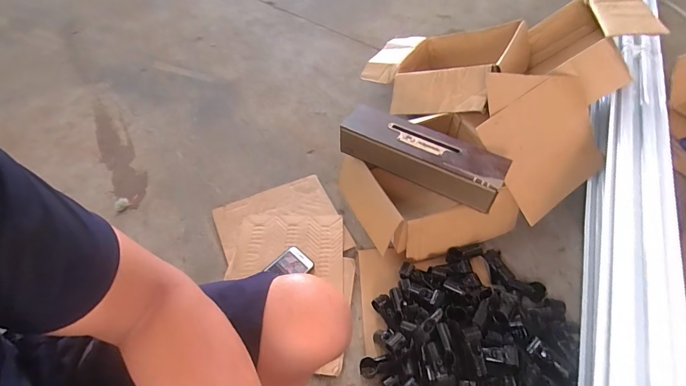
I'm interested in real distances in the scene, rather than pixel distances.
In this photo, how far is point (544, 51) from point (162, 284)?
4.563 feet

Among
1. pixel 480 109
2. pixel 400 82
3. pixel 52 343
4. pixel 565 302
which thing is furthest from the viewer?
pixel 400 82

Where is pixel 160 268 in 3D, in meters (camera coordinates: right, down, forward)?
(-0.175, 0.073, 0.347)

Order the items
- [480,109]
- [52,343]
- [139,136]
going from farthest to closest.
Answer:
[139,136], [480,109], [52,343]

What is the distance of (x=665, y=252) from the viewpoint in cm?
69.5

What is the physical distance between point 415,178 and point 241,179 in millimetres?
511

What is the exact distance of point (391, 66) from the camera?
1.221 meters

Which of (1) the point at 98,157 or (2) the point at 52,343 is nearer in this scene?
(2) the point at 52,343

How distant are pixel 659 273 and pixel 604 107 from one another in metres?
0.485

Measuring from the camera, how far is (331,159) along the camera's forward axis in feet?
3.526

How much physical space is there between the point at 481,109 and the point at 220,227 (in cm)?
75.8

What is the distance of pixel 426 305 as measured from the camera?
74.8 cm

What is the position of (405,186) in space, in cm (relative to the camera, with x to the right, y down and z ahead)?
(17.0, -1.6, 98.2)

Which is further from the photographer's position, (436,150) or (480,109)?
(480,109)

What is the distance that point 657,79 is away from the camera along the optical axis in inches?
41.63

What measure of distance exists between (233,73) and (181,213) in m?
0.805

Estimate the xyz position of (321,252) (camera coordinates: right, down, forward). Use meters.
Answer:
(-0.054, 0.146, 0.883)

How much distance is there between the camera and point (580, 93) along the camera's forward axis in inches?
37.21

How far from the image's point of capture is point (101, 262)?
0.944 ft

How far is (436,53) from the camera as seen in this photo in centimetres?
123.1

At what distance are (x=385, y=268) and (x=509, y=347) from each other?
11.56 inches

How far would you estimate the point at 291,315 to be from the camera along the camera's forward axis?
37.2 cm

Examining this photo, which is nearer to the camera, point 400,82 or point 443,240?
point 443,240
